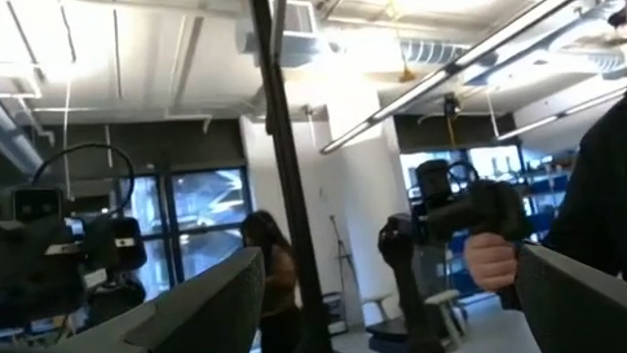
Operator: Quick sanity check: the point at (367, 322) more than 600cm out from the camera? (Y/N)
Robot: N
